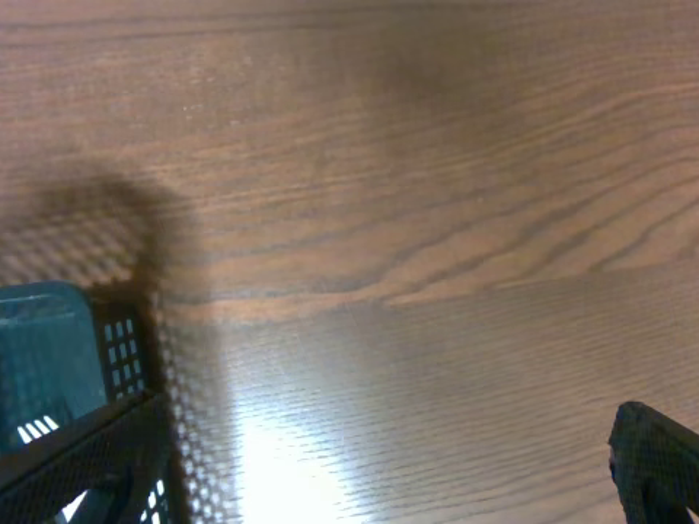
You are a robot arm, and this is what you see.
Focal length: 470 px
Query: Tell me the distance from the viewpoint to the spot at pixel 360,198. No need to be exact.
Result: ~32 cm
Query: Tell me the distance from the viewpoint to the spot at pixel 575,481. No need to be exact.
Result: ~31 cm
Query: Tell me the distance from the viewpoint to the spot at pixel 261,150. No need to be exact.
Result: ~32 cm
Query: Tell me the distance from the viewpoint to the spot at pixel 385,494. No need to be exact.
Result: ~31 cm
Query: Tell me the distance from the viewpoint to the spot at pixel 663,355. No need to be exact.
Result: ~31 cm
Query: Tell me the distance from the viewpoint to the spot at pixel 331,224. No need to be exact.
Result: ~32 cm
